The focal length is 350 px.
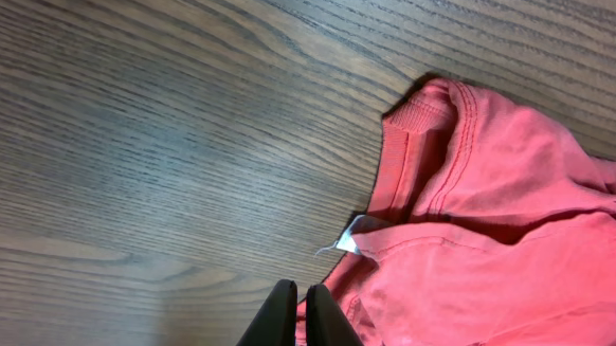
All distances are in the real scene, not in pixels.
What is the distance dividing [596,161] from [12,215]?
0.344 m

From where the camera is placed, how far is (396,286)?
0.839ft

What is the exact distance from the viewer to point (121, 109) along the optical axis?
0.157 m

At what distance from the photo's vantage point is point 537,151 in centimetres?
20.7

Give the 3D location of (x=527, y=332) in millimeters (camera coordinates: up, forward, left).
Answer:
(-156, 333, -214)

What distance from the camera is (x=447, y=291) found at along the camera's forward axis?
27.0 cm

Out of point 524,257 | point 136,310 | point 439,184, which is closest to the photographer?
point 439,184

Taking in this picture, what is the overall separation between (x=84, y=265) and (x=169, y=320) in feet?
0.242

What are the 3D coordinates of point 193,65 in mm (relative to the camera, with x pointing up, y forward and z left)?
(48, 152, 51)

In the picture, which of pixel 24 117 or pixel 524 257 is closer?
pixel 24 117

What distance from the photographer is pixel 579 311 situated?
0.324 meters

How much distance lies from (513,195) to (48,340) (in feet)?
1.097

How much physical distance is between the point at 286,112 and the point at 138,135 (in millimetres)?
73

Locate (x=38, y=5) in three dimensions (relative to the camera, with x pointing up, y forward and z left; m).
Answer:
(0.065, 0.131, 0.104)

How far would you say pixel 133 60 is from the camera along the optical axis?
147 mm

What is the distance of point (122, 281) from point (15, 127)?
0.111 meters

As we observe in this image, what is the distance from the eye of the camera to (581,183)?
227mm

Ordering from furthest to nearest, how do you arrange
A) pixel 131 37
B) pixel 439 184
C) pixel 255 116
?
pixel 439 184, pixel 255 116, pixel 131 37

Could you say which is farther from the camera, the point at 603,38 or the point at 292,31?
the point at 603,38

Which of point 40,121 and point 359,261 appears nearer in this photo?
point 40,121

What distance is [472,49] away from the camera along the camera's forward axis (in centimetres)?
16.7

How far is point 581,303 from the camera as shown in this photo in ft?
1.022

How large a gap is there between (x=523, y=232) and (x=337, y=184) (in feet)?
0.476
